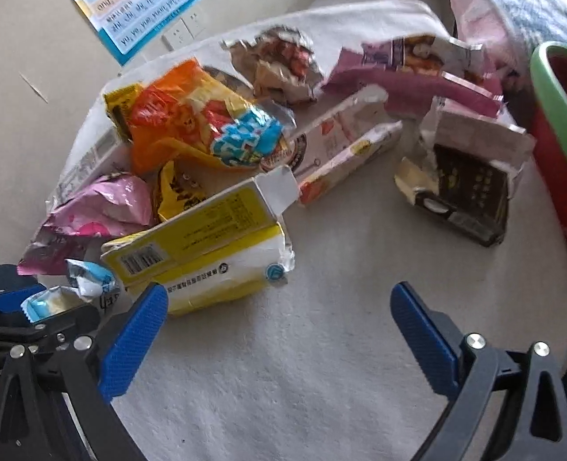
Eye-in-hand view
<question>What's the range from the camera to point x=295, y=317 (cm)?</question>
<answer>14.0 centimeters</answer>
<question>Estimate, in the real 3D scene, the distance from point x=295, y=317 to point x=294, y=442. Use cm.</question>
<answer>7.3 centimeters</answer>
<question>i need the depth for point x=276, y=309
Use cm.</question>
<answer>14.3 centimeters</answer>
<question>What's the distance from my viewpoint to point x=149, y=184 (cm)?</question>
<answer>19.5 centimeters</answer>
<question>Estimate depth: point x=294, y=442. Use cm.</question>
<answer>11.3 centimeters</answer>
